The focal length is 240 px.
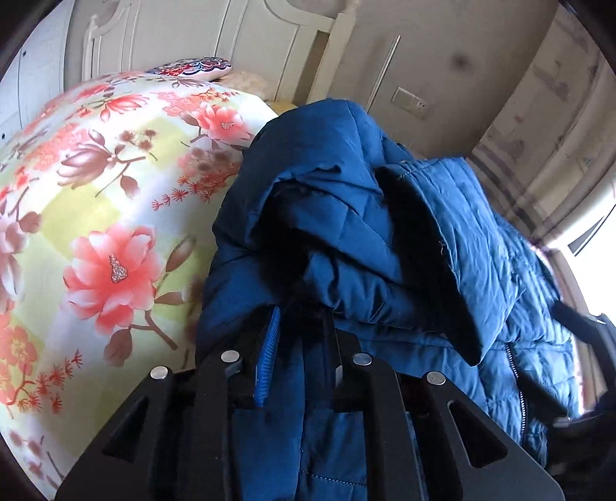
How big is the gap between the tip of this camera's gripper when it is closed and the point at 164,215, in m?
0.129

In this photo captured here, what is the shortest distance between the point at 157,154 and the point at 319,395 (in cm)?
22.2

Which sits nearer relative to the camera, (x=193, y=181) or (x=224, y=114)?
(x=193, y=181)

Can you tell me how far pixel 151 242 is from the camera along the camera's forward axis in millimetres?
139

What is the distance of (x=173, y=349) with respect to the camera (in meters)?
0.106

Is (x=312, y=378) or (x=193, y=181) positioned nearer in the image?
(x=312, y=378)

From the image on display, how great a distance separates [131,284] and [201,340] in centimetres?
6.6

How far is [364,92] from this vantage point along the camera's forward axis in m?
0.794

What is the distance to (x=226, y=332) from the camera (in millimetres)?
101

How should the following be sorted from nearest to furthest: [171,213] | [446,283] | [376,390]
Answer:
1. [376,390]
2. [446,283]
3. [171,213]

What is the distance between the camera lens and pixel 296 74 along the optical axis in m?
0.749

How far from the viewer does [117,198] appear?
0.432ft

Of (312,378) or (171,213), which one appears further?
(171,213)

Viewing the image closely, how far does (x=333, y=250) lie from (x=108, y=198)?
0.165 meters

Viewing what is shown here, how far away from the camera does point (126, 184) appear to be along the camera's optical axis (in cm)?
13.9

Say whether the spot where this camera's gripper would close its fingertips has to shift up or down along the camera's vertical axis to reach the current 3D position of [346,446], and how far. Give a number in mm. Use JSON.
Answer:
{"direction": "down", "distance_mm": 57}

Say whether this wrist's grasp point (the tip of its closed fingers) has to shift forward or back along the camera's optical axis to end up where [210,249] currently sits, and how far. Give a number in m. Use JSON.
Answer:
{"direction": "forward", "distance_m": 0.021}

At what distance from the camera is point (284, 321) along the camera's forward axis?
0.114 metres

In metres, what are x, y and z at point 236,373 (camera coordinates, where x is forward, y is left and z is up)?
(0.069, 0.024, -0.039)

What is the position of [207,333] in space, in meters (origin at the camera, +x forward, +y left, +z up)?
(0.101, 0.048, -0.037)

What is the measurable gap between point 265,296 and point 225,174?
0.473 feet

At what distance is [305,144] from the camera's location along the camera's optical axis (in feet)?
0.375

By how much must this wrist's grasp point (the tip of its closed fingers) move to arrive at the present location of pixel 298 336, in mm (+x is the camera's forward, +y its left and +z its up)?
(-18, 5, -6)

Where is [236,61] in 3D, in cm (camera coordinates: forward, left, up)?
(70.7, 30.0, 79.9)

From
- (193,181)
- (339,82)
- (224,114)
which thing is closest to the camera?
(193,181)

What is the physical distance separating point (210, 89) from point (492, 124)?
956mm
